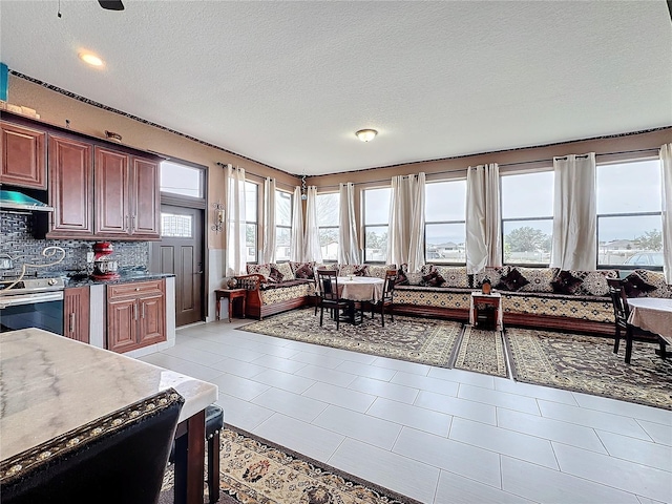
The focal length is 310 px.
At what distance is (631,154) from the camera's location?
4.79 m

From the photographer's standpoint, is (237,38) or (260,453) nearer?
(260,453)

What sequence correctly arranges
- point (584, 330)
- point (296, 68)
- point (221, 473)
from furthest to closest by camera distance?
1. point (584, 330)
2. point (296, 68)
3. point (221, 473)

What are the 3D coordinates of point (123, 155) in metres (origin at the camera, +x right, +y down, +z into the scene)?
(-2.57, -1.16, 3.70)

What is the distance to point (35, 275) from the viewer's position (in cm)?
315

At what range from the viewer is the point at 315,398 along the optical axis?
2.60 metres

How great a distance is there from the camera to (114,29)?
97.0 inches

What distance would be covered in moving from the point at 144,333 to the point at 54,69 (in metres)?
2.89

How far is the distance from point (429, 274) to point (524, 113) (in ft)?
9.96

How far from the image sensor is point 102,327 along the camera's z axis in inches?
128

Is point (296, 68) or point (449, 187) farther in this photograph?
point (449, 187)

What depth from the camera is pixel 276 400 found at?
2562 mm

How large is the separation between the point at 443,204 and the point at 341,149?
2396 mm

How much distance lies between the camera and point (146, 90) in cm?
340

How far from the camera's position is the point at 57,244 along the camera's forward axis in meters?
3.45

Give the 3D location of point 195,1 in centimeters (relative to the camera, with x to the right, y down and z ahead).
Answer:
(-100, -179, 218)

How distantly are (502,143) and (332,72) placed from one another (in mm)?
3573

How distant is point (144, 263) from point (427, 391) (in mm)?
4030

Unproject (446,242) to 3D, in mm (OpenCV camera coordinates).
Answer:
(2253, -203, 6219)

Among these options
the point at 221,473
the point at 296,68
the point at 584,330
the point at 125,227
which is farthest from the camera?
the point at 584,330

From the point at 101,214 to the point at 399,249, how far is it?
4952 millimetres

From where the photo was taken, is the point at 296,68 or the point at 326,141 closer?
the point at 296,68

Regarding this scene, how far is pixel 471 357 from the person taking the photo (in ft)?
11.6
